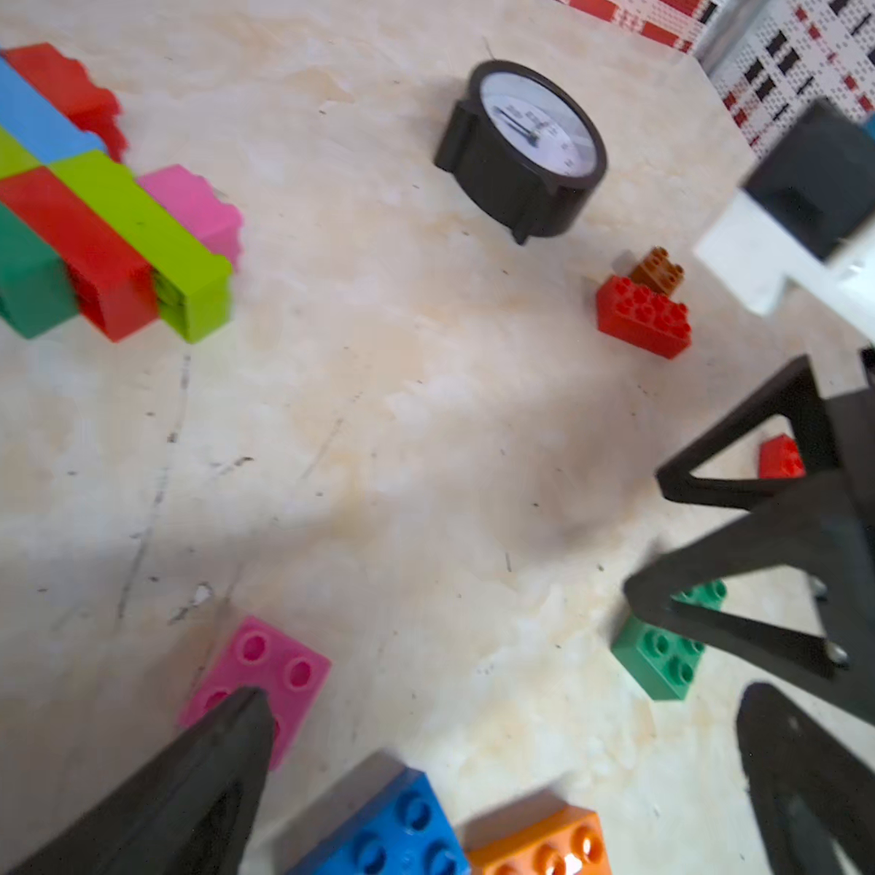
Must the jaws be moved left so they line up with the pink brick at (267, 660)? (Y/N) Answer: Y.
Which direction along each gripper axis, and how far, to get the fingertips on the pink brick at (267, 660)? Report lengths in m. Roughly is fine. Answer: Move 0.07 m left, 0.04 m down and 0.05 m forward.
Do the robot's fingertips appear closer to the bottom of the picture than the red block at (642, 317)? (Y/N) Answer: Y.
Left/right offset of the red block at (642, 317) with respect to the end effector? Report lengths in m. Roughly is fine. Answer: Roughly 0.09 m right.
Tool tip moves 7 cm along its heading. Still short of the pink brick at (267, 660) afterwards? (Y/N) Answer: N.
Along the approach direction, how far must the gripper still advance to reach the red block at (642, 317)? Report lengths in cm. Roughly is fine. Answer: Still 25 cm.
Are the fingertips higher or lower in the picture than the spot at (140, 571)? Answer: The fingertips are lower in the picture.
